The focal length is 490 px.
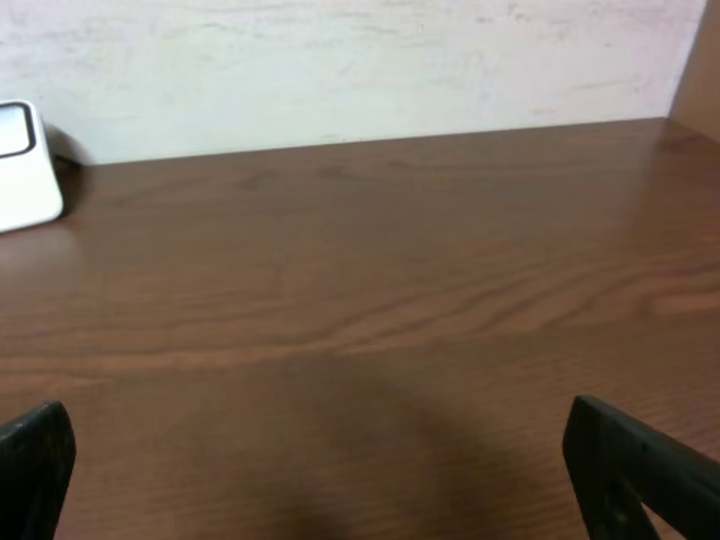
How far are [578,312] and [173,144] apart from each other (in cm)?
44.8

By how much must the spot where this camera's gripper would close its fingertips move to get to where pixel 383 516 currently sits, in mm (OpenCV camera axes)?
(20, 80, 134)

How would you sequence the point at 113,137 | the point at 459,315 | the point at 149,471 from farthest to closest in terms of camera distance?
the point at 113,137, the point at 459,315, the point at 149,471

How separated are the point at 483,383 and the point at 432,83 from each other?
0.38 metres

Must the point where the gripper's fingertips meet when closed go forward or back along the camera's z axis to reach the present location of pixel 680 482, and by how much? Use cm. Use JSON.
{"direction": "back", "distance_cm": 2.3}

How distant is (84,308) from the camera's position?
0.34 meters

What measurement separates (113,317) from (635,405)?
1.098 ft

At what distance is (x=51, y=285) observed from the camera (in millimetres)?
359

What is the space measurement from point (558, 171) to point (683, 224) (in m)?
0.12

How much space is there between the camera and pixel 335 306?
1.135ft

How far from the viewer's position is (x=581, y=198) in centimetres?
47.8

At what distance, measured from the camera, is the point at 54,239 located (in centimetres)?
41.2

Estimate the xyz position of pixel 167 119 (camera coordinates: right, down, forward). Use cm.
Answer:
(-21.6, -16.9, 52.4)

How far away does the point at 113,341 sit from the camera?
313 millimetres

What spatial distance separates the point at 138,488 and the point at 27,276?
0.761 feet

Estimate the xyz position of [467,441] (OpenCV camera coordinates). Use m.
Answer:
(0.056, 0.090, 0.262)

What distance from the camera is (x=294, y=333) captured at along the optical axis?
32.4cm

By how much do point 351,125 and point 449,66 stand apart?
0.12 m

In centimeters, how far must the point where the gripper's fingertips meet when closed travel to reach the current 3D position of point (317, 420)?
18.2

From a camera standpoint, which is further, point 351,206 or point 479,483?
point 351,206

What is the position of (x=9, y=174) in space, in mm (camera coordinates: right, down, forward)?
(-309, -84, 398)

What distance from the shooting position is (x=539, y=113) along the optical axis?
0.60 meters

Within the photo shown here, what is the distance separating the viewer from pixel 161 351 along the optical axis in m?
0.31

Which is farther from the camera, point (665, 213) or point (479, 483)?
point (665, 213)

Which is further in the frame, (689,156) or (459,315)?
(689,156)

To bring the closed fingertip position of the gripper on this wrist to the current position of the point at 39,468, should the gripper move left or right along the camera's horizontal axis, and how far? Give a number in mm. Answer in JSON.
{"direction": "left", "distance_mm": 45}

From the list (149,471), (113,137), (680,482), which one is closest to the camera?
(680,482)
